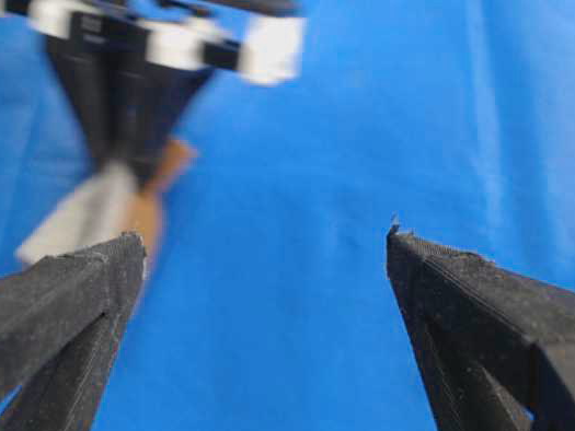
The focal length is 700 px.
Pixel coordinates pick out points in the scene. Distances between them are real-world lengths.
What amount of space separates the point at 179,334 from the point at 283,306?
0.053m

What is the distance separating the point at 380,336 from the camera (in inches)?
13.37

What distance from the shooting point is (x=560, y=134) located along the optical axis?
393mm

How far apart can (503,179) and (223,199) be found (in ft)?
0.494

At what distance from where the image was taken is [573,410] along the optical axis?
0.289 ft

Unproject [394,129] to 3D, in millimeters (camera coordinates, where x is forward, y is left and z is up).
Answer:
(398, -61, 49)

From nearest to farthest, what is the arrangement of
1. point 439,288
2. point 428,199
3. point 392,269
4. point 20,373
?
point 20,373 → point 439,288 → point 392,269 → point 428,199

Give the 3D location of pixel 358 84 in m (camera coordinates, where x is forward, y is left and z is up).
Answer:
(0.414, -0.042, 0.077)

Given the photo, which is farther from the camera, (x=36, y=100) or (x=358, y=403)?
(x=36, y=100)

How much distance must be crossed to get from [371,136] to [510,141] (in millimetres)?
76

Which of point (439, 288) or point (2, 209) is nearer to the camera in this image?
point (439, 288)

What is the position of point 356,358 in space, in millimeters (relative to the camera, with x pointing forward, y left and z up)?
(335, -33, -68)

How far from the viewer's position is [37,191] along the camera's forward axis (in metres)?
0.384

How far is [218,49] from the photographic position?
0.277m

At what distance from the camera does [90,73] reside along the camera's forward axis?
278mm

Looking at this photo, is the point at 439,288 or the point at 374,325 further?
the point at 374,325

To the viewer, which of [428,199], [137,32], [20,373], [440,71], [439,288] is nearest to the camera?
[20,373]

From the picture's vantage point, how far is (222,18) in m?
0.442

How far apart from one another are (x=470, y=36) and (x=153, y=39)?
23.1 centimetres

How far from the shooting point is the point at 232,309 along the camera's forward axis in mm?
348

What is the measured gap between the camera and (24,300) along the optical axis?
0.363 feet

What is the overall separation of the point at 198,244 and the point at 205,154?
57mm

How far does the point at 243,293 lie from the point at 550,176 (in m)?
0.176
